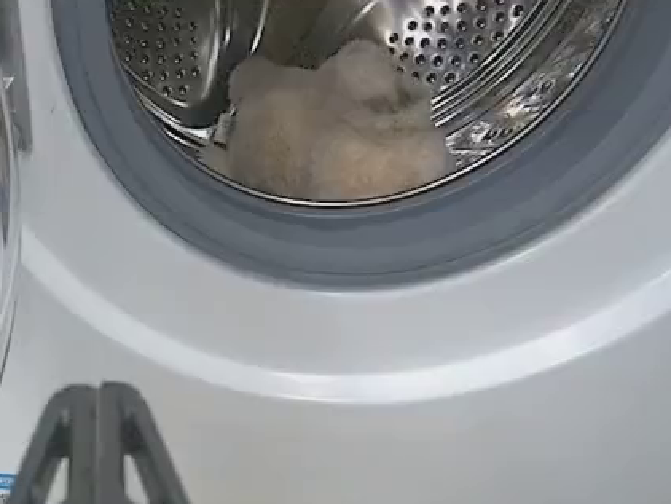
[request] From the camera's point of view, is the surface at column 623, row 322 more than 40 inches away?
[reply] No.
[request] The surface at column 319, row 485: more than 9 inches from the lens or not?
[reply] Yes.
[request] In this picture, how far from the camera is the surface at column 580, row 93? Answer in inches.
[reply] Approx. 20.2 inches.
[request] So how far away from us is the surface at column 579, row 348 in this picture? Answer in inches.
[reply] Approx. 20.9 inches.
